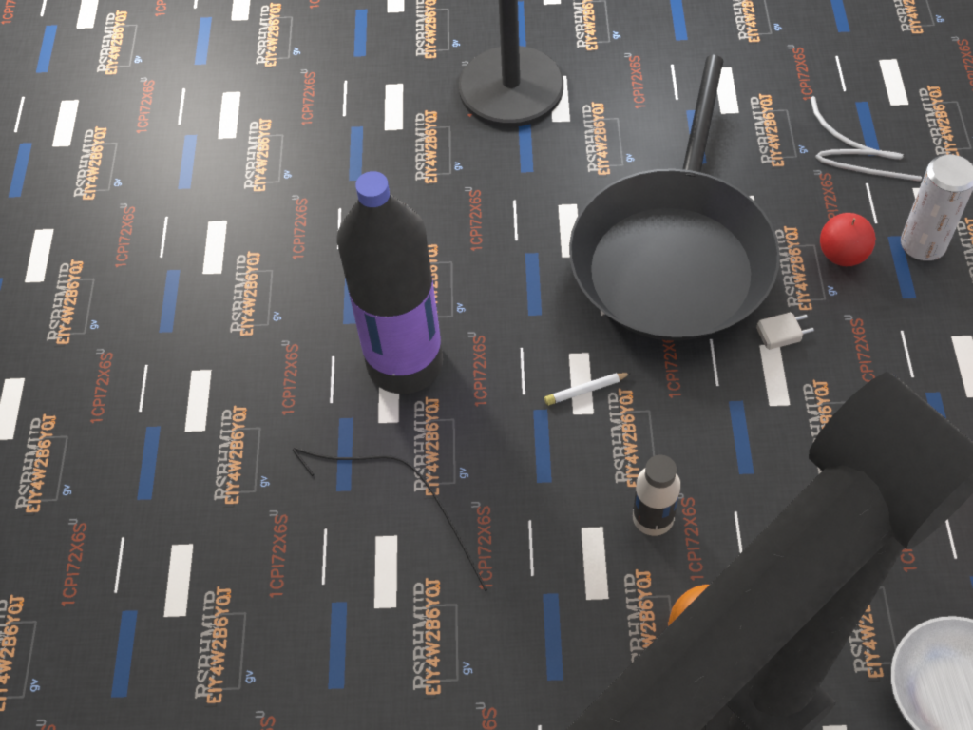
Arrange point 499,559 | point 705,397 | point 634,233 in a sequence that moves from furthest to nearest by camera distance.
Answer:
point 634,233, point 705,397, point 499,559

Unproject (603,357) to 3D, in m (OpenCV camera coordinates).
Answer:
(0.133, -0.008, 1.435)

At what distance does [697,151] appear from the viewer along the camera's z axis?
1.525 metres

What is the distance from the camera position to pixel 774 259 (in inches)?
56.92

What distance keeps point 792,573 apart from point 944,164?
0.834m

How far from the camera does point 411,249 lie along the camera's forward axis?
4.025 feet

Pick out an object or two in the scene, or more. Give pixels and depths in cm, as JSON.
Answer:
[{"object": "pen", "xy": [584, 388], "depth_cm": 140.4}]

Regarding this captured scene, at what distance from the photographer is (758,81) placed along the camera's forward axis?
164.7 centimetres

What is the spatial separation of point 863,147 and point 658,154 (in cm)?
25.3

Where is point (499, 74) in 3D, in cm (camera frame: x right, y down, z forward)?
(1.7, -37.8, 165.4)

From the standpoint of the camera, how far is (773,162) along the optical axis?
1.575m

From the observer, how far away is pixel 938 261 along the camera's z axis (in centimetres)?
148.5

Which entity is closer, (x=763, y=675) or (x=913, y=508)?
(x=913, y=508)

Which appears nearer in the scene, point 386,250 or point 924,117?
point 386,250

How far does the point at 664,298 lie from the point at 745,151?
25.2cm

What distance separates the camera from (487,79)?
1.650 m

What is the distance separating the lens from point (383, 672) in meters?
1.254

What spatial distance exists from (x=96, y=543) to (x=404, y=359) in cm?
37.8
